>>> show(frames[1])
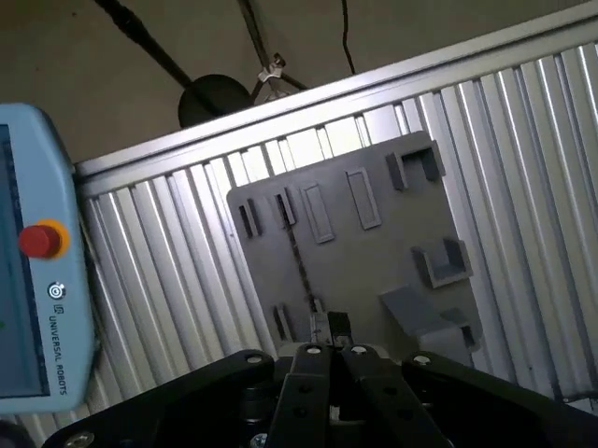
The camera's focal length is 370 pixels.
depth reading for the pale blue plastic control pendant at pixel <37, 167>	329 millimetres
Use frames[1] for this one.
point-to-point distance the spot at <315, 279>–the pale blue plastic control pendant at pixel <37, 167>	276 millimetres
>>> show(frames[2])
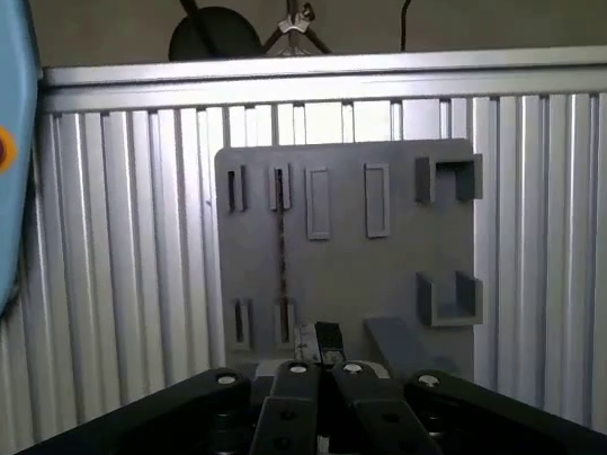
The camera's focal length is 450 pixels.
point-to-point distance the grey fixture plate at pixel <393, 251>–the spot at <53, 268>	285 millimetres
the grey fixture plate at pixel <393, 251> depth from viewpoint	365 millimetres
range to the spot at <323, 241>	362 millimetres
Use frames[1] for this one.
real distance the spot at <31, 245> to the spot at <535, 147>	480 millimetres
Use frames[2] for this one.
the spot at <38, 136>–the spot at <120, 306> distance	157 millimetres
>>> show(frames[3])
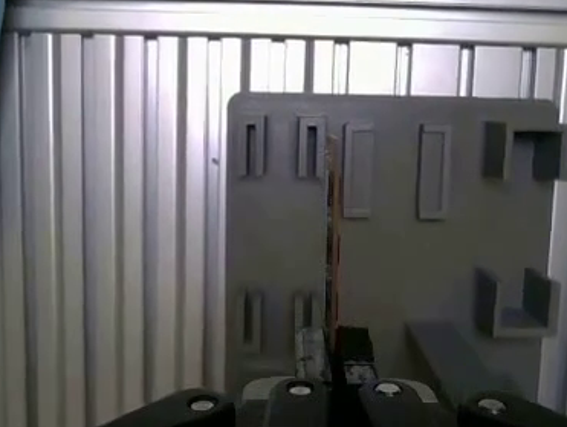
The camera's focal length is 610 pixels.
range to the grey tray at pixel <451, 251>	386 millimetres
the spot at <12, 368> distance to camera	404 millimetres
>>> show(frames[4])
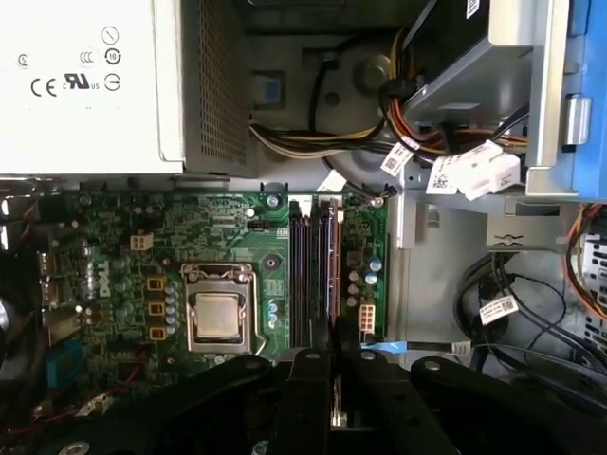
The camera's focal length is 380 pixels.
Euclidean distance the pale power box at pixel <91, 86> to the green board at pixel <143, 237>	160 millimetres
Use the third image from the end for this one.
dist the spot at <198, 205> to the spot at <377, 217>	146 millimetres
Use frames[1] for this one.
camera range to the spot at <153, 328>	382 millimetres
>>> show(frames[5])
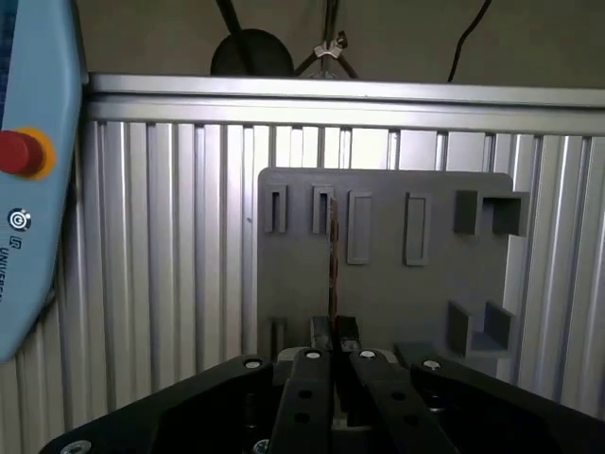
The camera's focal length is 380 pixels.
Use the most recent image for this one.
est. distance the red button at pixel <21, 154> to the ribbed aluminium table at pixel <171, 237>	117 millimetres
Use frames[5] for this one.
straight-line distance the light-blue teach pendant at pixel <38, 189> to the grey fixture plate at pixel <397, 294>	287 millimetres
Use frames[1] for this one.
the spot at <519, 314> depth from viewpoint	373 millimetres
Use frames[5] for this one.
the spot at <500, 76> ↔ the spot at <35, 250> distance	1159 millimetres
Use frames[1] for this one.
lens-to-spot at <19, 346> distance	353 millimetres
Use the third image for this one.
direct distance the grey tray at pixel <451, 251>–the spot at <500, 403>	272 millimetres
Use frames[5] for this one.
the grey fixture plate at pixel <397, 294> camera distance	311 millimetres
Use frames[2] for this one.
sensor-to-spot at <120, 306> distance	370 millimetres
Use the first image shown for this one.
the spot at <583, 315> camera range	371 millimetres
